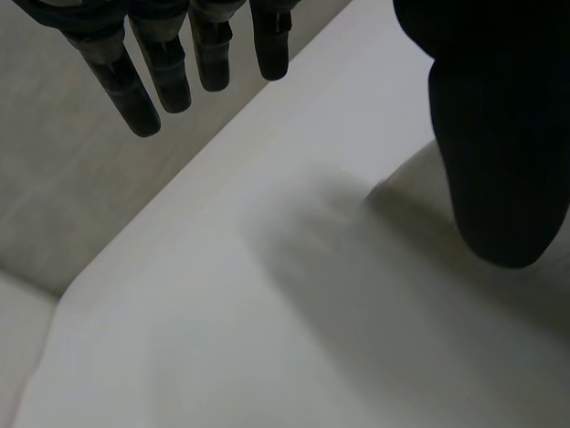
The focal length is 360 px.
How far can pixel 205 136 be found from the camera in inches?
21.91

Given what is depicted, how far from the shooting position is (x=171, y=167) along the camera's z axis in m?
0.56

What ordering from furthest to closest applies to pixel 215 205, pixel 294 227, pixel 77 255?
pixel 77 255 > pixel 215 205 > pixel 294 227

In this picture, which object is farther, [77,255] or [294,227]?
[77,255]

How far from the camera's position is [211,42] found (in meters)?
0.13

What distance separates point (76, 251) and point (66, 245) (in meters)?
0.02

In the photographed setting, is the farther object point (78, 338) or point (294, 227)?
point (78, 338)

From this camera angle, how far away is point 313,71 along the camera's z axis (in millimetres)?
467

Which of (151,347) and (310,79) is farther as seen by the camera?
(310,79)

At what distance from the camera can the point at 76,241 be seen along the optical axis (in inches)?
22.03

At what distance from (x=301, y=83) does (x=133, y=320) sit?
13.63 inches

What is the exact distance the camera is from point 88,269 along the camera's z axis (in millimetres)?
569

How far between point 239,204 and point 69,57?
31.8 centimetres

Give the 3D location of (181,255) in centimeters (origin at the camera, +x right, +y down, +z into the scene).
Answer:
(-11.1, 4.5, 38.3)

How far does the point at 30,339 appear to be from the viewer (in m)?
0.47

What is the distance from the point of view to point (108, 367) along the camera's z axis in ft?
1.11

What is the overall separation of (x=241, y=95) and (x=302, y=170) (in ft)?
0.90

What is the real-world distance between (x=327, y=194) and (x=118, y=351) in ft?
0.83

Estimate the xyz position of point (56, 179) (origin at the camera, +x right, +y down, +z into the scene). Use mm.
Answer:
(-331, -50, 514)

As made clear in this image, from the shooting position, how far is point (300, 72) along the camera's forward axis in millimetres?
495

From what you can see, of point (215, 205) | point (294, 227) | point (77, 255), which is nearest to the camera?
point (294, 227)

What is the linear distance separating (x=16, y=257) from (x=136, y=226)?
183mm

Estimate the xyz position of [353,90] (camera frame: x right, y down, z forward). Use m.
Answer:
(0.070, -0.127, 0.367)
